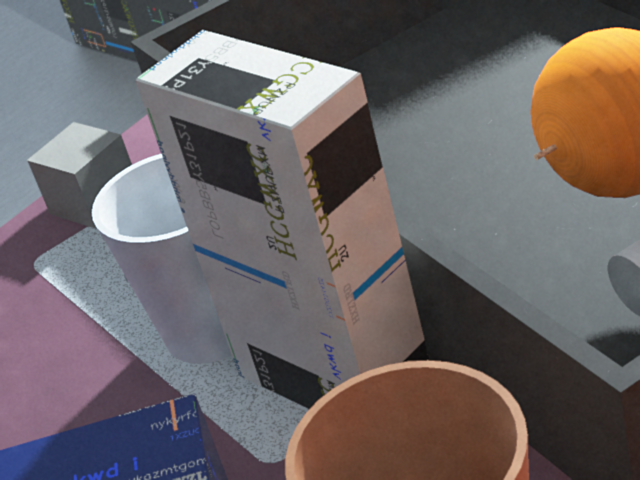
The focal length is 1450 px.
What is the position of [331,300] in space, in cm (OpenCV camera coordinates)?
(0.4, 2.4, 56.3)

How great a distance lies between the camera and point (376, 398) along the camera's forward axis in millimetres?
487

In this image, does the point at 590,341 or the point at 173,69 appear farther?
the point at 590,341

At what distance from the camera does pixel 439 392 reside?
19.05 inches

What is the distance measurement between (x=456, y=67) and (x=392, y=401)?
36.8 centimetres

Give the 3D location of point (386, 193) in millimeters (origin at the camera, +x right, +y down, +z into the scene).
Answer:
(26, -18, 562)

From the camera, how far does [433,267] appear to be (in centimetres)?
58.1

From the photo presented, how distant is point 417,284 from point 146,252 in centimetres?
11.7

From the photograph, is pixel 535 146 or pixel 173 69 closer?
pixel 173 69

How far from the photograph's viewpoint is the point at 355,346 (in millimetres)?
575

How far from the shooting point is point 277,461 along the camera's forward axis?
61.3cm

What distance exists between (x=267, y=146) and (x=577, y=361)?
13.5 cm

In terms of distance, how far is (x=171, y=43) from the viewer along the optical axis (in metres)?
0.780

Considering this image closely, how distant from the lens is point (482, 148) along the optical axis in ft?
2.470

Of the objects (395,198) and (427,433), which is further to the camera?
(395,198)

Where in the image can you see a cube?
[78, 170]

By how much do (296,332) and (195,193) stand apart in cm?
7.1

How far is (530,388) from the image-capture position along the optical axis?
56.0 centimetres
